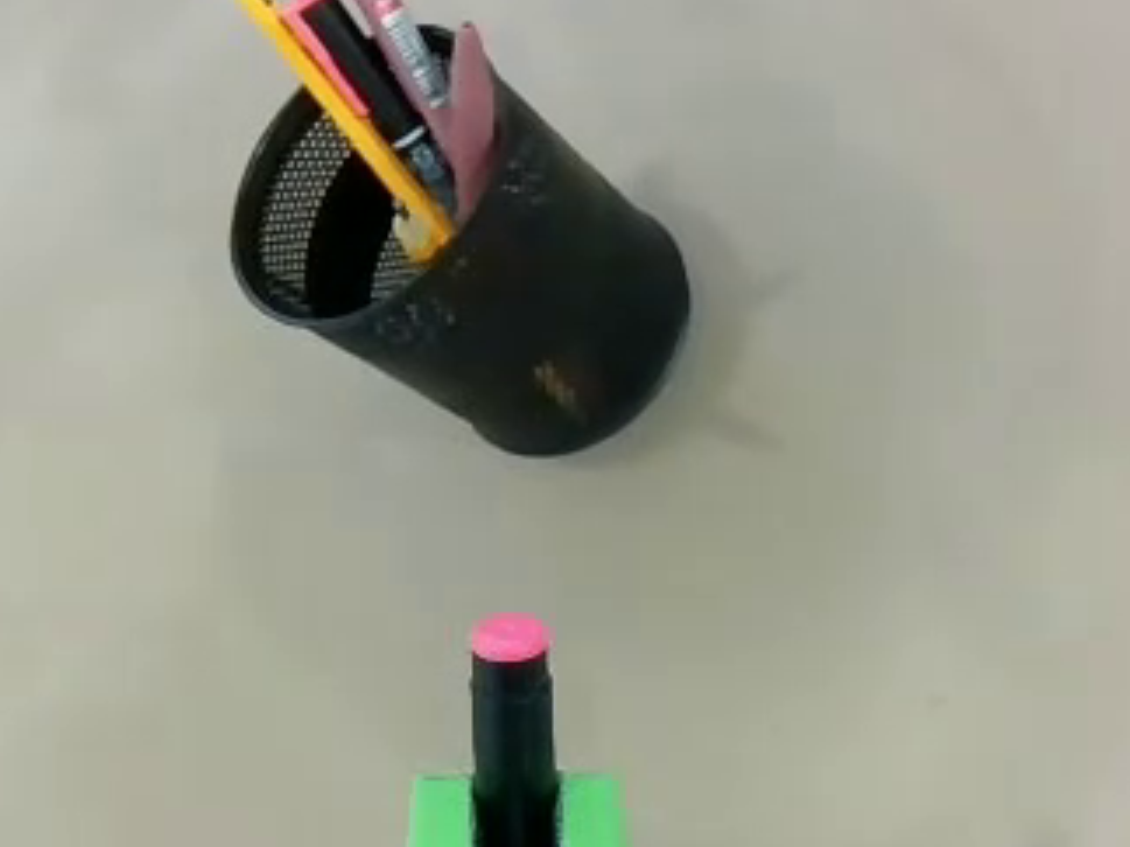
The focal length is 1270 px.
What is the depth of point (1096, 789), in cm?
25.7
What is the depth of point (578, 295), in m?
0.316
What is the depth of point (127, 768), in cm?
42.6
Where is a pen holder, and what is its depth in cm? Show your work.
Location: (544, 323)
Edges: (265, 130), (669, 362)
Span in the image = √((669 − 265)² + (362 − 130)²) = 466 px
True span ≈ 12.6 cm
Distance = focal length × true span / span in the image = 1270 × 12.6 / 466 = 34.3 cm
